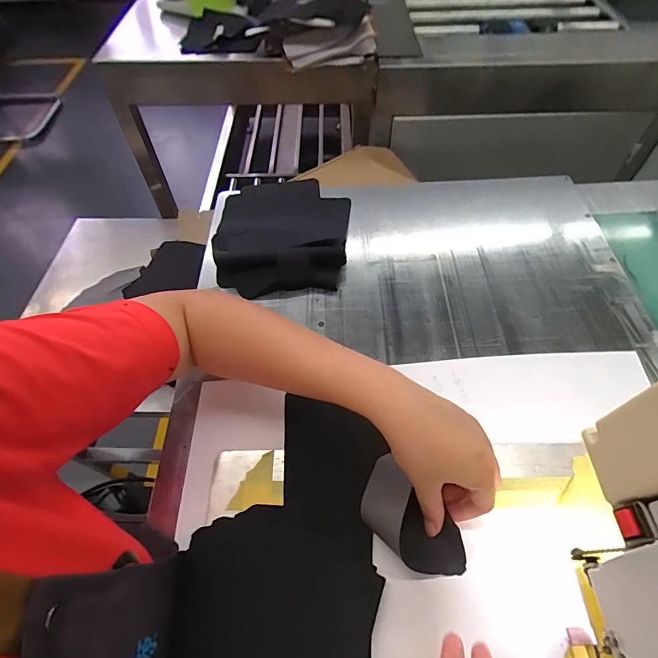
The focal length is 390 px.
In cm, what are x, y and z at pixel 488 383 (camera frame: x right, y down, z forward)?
(16.0, 5.5, 39.0)

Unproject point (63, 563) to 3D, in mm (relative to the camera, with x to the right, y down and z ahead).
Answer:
(-147, 130, 217)

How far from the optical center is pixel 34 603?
0.196m

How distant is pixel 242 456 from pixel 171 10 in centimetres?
99.3

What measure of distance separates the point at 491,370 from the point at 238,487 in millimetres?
269

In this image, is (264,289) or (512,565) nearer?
(512,565)

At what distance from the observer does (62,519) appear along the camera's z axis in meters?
0.224

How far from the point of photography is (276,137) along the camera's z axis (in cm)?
165.5

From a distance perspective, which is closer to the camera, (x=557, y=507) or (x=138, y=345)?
(x=138, y=345)

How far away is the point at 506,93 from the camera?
2.633ft

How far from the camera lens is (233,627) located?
0.292 meters

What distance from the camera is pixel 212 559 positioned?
315mm

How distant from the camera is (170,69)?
2.574ft

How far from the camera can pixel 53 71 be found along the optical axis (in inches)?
60.21

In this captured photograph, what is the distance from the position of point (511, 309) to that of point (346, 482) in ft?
0.872

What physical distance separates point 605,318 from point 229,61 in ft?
2.603

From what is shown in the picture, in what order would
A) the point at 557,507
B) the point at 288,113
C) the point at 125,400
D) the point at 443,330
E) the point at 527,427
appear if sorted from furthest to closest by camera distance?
the point at 288,113, the point at 443,330, the point at 527,427, the point at 557,507, the point at 125,400

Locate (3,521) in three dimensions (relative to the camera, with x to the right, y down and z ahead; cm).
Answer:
(-16.2, 9.5, 19.4)

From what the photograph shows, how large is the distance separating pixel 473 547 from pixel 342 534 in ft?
0.348

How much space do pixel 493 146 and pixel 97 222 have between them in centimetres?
94.9

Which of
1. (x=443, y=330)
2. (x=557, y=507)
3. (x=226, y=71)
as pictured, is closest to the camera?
(x=557, y=507)

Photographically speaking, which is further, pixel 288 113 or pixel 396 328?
pixel 288 113

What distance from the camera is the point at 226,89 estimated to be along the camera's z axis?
0.785 m
